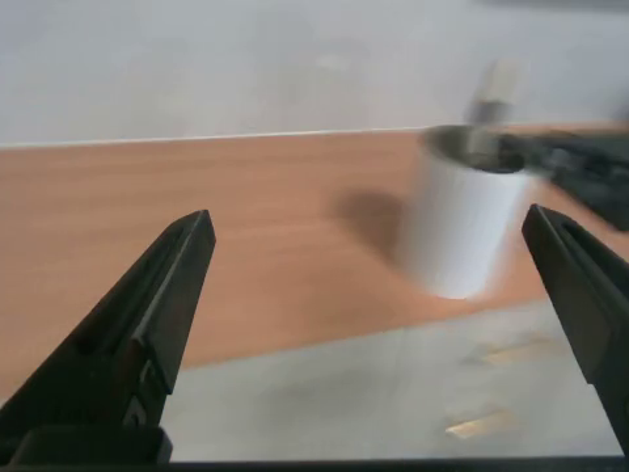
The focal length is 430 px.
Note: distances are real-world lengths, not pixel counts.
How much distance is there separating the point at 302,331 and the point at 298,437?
0.306 meters

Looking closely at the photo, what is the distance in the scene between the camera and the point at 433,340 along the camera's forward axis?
2.057 ft

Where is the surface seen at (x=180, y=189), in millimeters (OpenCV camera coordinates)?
(-234, -82, 760)

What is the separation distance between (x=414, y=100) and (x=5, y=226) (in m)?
0.869

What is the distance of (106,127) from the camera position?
0.915 meters

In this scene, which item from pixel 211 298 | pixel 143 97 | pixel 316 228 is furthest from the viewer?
pixel 143 97

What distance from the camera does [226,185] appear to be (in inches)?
30.80

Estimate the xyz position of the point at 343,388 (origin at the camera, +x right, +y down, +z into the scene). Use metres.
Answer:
(0.046, 0.235, 0.650)

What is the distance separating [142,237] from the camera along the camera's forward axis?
64.0cm

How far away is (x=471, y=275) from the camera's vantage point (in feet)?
1.836

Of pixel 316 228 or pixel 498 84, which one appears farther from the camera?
pixel 498 84

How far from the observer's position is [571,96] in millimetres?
1152

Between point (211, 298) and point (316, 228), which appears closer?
point (211, 298)

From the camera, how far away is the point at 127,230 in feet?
2.153

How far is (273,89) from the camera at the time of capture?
945 millimetres

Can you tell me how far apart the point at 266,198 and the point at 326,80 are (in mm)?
364

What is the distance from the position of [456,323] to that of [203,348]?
34.3 cm

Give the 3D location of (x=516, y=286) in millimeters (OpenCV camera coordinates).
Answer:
(309, 77, 627)

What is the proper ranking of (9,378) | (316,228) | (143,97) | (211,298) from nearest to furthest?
1. (9,378)
2. (211,298)
3. (316,228)
4. (143,97)

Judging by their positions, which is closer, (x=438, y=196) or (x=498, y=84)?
(x=438, y=196)

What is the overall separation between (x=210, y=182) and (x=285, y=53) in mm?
336

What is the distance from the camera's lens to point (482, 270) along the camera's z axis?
0.553 metres

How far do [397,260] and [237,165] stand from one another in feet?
1.264
